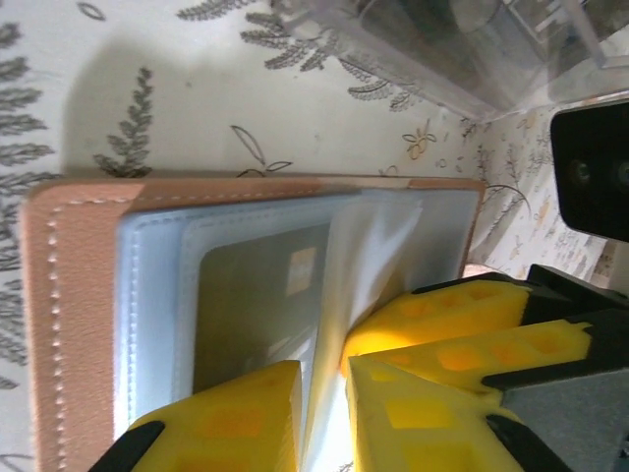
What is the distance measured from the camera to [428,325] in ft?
0.399

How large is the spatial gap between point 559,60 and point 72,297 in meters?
0.133

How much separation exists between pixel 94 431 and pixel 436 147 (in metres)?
0.125

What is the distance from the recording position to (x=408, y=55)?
0.092 m

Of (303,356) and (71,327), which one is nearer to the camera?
(71,327)

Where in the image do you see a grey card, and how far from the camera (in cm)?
(251, 315), 8.9 cm

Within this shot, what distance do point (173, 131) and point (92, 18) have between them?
0.065ft

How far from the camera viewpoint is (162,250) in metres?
0.069

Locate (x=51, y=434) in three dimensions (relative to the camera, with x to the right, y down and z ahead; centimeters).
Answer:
(-4.9, 3.6, 6.9)

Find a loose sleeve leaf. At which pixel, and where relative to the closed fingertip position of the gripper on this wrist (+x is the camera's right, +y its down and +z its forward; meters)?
(373, 256), offset (0.016, -0.028, 0.028)

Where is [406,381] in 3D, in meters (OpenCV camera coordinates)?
(0.018, 0.029, 0.076)

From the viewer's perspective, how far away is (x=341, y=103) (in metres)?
0.095

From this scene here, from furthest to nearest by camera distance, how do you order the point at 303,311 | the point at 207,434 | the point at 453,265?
1. the point at 453,265
2. the point at 303,311
3. the point at 207,434

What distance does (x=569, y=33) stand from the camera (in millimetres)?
99

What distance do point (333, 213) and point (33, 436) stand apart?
0.077 meters

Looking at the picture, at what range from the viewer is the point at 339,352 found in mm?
123

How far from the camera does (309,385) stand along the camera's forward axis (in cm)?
11.7

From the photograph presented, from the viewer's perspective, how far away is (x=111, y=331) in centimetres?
6.8

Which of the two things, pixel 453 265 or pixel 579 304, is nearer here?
pixel 579 304
